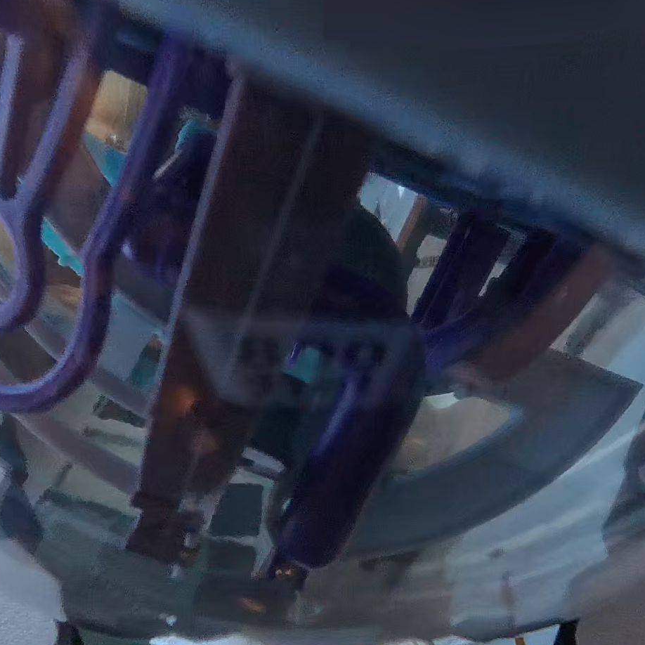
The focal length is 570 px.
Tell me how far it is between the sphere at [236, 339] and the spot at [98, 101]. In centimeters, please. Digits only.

2.0

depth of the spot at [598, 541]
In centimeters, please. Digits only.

5.6

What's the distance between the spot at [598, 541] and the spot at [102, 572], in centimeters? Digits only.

5.4

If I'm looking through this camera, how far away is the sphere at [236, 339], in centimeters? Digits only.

4.7

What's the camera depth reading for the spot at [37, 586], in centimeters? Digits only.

6.1

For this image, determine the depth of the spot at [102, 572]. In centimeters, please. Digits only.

6.0

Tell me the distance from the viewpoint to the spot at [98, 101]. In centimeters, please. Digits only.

4.6

